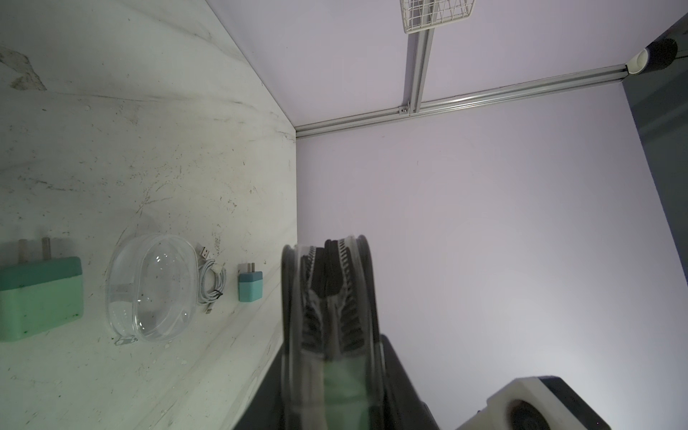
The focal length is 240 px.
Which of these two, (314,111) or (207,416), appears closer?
(207,416)

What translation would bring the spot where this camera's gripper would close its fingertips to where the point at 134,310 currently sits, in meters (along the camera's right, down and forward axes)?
(-0.207, 0.043, 0.151)

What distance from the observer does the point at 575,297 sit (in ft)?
2.003

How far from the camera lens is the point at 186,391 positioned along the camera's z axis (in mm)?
303

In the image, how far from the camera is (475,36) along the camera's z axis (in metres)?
0.542

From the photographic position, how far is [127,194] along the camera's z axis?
0.842ft

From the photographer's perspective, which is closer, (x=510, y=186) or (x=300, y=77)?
(x=300, y=77)

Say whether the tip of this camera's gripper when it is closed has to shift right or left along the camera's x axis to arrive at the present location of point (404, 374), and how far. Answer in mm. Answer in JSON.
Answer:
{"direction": "right", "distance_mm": 19}

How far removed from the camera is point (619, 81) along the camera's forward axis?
669mm

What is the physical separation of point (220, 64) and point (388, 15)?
0.343 m

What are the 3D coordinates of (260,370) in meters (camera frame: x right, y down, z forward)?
(-0.150, 0.287, 0.468)

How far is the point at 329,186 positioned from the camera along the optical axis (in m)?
0.806

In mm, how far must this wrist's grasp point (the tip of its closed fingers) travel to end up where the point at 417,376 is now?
707

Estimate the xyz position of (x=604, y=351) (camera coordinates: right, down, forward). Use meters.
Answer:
(0.640, 0.313, 0.580)

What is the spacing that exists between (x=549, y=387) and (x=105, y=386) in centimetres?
34.5

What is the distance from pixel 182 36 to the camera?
352mm

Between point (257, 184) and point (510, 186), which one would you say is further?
point (510, 186)

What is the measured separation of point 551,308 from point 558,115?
0.501 meters

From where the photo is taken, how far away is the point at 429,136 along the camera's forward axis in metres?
0.761

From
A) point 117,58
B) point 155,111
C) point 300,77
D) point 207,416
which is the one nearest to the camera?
point 117,58

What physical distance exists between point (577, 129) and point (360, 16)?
66.7 cm

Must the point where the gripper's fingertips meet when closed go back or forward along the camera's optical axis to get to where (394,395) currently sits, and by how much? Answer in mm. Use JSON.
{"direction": "back", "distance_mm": 30}

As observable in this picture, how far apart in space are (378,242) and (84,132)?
0.649m

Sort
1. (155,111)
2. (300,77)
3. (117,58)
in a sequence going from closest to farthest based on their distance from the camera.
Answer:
(117,58) < (155,111) < (300,77)

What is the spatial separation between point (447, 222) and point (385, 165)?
25.0 centimetres

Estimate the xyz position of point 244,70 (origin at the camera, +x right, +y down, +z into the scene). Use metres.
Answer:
(-0.200, -0.284, 0.518)

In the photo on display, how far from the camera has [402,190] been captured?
0.752 m
